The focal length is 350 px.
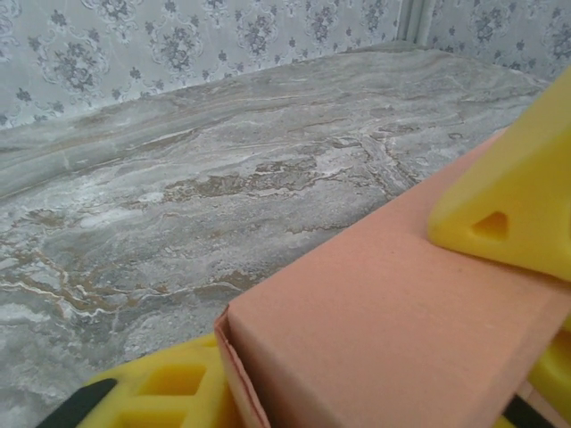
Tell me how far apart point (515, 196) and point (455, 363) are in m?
0.023

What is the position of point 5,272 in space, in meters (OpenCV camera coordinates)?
(-0.162, 0.033, 0.197)

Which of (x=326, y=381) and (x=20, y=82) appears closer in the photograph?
(x=326, y=381)

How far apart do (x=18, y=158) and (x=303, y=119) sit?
0.254 meters

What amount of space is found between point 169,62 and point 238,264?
0.334 m

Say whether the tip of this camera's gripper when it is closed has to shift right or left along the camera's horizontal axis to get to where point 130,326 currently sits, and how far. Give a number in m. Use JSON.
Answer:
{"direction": "left", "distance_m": 0.079}

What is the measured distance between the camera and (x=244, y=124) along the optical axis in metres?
0.341

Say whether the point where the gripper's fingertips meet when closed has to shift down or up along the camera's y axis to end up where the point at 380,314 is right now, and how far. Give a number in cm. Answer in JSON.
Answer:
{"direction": "up", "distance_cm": 2.0}

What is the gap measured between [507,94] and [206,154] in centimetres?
34.9

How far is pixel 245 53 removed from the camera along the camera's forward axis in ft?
1.575

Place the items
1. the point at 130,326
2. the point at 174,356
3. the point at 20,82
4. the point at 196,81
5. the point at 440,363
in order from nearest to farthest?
1. the point at 440,363
2. the point at 174,356
3. the point at 130,326
4. the point at 20,82
5. the point at 196,81

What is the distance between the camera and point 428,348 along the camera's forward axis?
44 millimetres

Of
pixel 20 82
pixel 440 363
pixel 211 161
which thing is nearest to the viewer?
pixel 440 363

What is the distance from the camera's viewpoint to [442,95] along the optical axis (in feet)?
1.302

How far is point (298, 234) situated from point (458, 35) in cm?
55.1

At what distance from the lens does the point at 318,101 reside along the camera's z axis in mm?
384

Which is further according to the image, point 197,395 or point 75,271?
point 75,271

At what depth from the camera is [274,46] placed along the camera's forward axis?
50.1 centimetres

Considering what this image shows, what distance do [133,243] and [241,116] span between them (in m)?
0.189

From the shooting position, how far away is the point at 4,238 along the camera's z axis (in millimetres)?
218

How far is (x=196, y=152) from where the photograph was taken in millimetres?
298

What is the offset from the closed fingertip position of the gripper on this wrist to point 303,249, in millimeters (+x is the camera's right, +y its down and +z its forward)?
(7, -14, 117)

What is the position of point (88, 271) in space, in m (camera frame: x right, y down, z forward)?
(-0.114, 0.032, 0.197)

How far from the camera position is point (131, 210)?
23.9 cm

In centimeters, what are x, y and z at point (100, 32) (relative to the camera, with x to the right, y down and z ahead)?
(-20.2, -19.4, 36.9)

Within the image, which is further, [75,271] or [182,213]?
[182,213]

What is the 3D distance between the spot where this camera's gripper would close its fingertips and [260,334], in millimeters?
42
